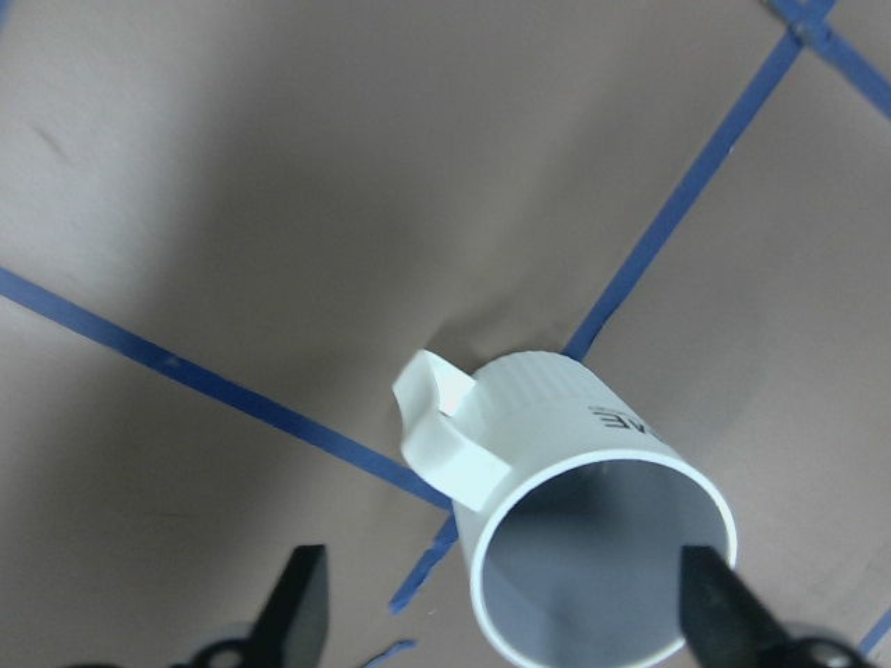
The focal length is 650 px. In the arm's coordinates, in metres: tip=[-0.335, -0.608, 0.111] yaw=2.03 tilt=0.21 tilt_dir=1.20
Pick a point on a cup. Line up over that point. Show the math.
Cup: at (604, 553)
Going straight down, the gripper lands at: (482, 518)
Offset right in the picture ≈ 0.057 m
Offset up in the picture ≈ -0.051 m
Picture right, in the arm's axes = (cos(yaw), sin(yaw)) = (cos(2.03), sin(2.03)) = (-0.443, 0.896)
Picture up, in the arm's axes = (-sin(yaw), cos(yaw)) = (-0.896, -0.443)
Move = offset right × picture right + offset up × picture up = 0.057 × (-0.443, 0.896) + (-0.051) × (-0.896, -0.443) = (0.020, 0.074) m
Goal = tip + move = (-0.335, -0.608) + (0.020, 0.074) = (-0.315, -0.534) m
Length of the move = √(0.020² + 0.074²) = 0.077 m
Lined up already (within 0.02 m)? 0.077 ≥ 0.02, so no
